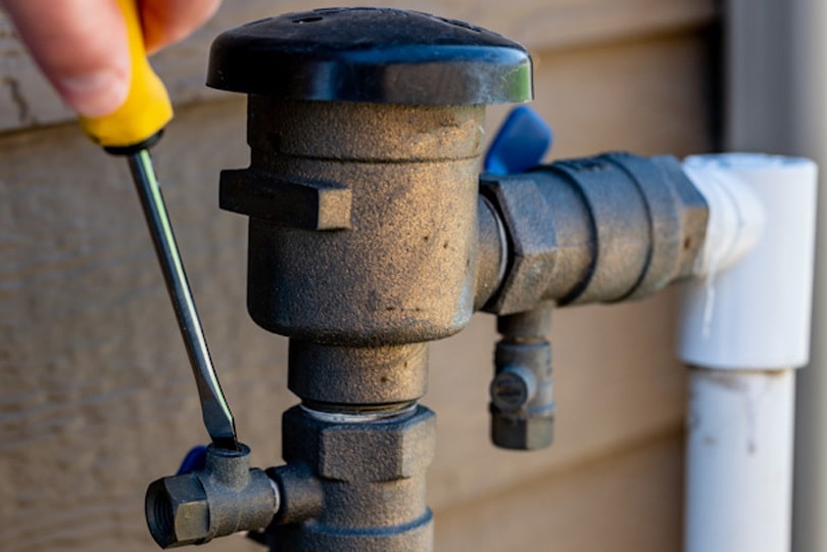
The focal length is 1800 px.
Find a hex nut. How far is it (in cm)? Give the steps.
Location: (361, 445)
Opposite edges: (284, 445), (433, 447)
Span in the image = √((433 - 284)² + (447 - 445)²) = 149 px
True span ≈ 4.0 cm
Distance from the camera = focal length · true span / span in the image = 1800 · 4.0 / 149 = 48.3 cm
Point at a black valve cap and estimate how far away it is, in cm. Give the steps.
Location: (370, 59)
Opposite edges: (210, 53), (529, 65)
Span in the image = √((529 - 210)² + (65 - 53)²) = 319 px
True span ≈ 7.9 cm
Distance from the camera = focal length · true span / span in the image = 1800 · 7.9 / 319 = 44.6 cm
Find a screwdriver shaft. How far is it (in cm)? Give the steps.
Location: (183, 303)
Opposite edges: (138, 151), (228, 448)
Span in the image = √((228 - 138)² + (448 - 151)²) = 310 px
True span ≈ 7.8 cm
Distance from the camera = focal length · true span / span in the image = 1800 · 7.8 / 310 = 45.3 cm
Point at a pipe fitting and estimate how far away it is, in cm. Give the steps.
Location: (596, 229)
Opposite edges: (508, 245), (707, 209)
Span in the image = √((707 - 508)² + (245 - 209)²) = 202 px
True span ≈ 6.1 cm
Distance from the camera = focal length · true span / span in the image = 1800 · 6.1 / 202 = 54.4 cm
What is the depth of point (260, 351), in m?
0.68
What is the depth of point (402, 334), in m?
0.47
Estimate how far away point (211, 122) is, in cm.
65.4
